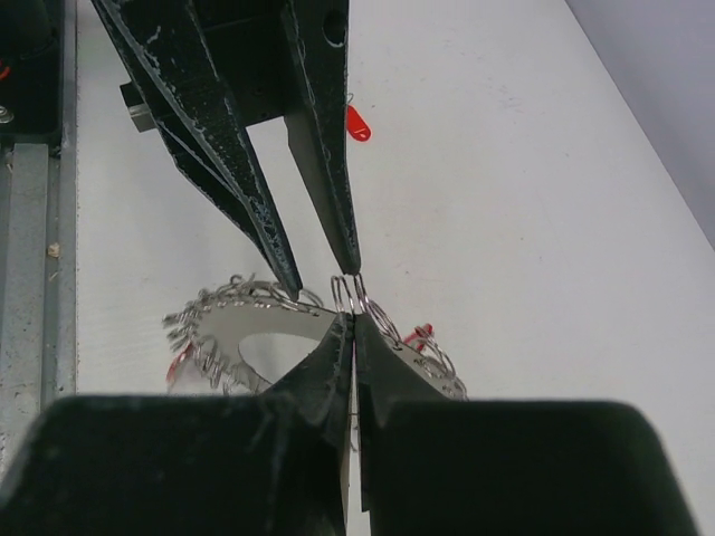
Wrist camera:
(1) I need to know which of pixel (0, 359) and pixel (286, 198) is farther from the camera.
Solution: Pixel (286, 198).
(2) I need to know which of pixel (17, 72) and pixel (51, 304) is farther from the camera.
Solution: Pixel (17, 72).
(3) Report the depth value at pixel (20, 109).
Solution: 32.9 cm.
(4) Pixel (38, 51) is how far from pixel (286, 198)?
Solution: 22.9 cm.
(5) Distance, pixel (30, 159) to pixel (20, 109)?
Solution: 4.1 cm.
(6) What's the depth to pixel (38, 51)?
Solution: 34.8 cm.
